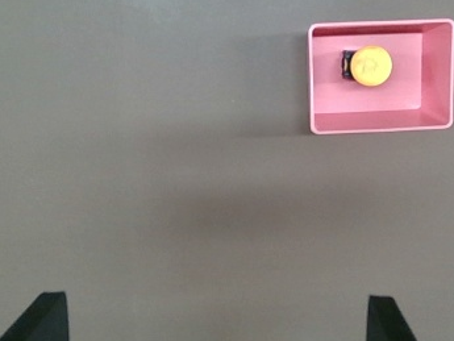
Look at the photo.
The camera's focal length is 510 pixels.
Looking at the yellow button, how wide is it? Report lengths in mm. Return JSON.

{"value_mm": 39}

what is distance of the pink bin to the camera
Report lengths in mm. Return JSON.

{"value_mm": 572}

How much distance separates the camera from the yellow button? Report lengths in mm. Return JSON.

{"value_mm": 484}

